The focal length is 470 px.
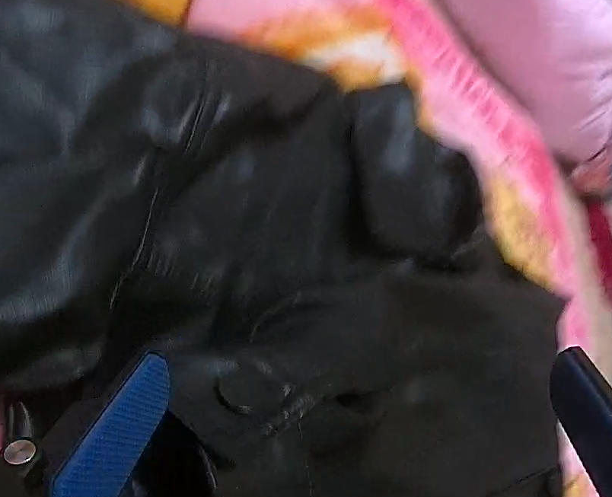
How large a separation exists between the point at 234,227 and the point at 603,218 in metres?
1.20

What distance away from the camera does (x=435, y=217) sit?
34.6 centimetres

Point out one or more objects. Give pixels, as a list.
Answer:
- sleeve cuff [244,396]

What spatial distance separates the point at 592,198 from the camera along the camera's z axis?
1.10 metres

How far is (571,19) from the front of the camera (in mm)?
630

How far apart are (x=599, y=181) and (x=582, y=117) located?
289 mm

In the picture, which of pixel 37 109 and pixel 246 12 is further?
pixel 246 12

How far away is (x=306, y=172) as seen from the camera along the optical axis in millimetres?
255

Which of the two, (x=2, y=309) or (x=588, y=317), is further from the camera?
(x=588, y=317)

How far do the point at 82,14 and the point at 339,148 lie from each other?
168 mm

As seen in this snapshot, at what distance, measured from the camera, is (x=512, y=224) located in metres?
0.54

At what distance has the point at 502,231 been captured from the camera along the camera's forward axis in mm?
503

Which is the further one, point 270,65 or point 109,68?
point 270,65

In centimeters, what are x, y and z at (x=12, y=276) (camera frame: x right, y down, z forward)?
(-8.4, 0.9, 11.5)

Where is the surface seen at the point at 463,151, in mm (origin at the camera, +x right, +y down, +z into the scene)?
(149, -92, 421)

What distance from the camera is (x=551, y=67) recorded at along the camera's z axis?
698mm

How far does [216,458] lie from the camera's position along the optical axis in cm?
13.8

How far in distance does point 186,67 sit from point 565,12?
2.367 feet
